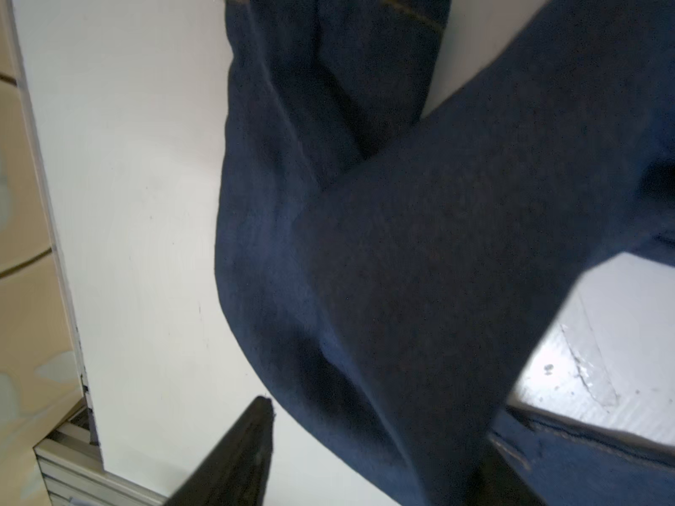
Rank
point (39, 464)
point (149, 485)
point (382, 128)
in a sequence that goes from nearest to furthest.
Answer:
point (382, 128), point (149, 485), point (39, 464)

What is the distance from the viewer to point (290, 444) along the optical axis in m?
0.215

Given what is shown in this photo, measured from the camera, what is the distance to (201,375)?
0.213 m

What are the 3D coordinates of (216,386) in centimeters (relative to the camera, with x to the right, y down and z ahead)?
(-8.7, 9.1, 21.3)

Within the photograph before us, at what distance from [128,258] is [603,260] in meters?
0.258

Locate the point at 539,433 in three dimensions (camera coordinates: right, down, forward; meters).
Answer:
(0.115, 0.096, 0.153)

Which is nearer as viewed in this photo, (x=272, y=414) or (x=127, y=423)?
(x=272, y=414)

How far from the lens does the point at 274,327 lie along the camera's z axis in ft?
0.530

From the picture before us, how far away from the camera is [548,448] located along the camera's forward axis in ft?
0.509

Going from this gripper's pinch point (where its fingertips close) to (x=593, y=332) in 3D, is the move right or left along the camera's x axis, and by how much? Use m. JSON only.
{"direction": "right", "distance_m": 0.120}

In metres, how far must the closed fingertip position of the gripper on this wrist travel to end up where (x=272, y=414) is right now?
0.027

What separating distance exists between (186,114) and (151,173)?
0.132ft

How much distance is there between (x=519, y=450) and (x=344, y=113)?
20.0 cm

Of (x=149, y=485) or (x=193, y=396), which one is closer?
(x=193, y=396)

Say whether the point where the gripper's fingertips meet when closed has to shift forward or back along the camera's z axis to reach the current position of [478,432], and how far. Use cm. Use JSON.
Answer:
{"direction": "back", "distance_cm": 2.0}

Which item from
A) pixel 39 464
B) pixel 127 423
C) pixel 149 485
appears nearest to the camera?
pixel 127 423

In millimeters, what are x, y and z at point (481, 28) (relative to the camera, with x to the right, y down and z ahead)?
(55, -80, 103)

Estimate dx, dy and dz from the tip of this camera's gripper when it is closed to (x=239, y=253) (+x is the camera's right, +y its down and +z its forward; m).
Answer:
(-0.058, -0.050, 0.063)

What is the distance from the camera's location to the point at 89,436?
0.327 m

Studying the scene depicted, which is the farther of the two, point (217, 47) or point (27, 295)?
point (27, 295)

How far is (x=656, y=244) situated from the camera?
0.108m

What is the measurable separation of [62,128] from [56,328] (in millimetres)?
221

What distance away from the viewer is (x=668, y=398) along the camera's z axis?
0.131m

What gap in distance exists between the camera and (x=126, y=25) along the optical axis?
0.140m

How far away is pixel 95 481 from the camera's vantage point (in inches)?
12.08

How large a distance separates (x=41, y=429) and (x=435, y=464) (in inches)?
16.38
